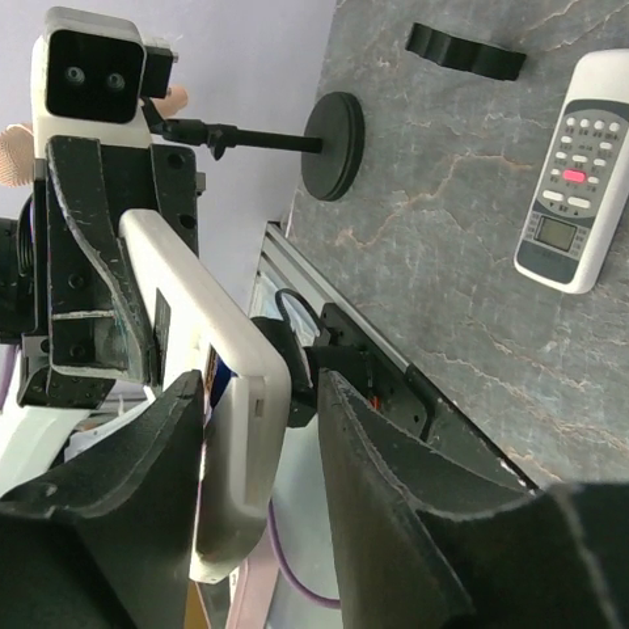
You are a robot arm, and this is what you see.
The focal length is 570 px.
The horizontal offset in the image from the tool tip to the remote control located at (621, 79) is 19 centimeters right.
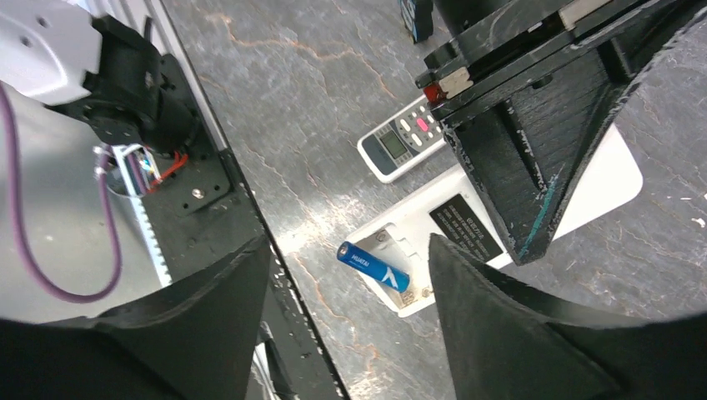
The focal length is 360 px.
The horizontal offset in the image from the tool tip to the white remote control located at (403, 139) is 5 centimeters right.
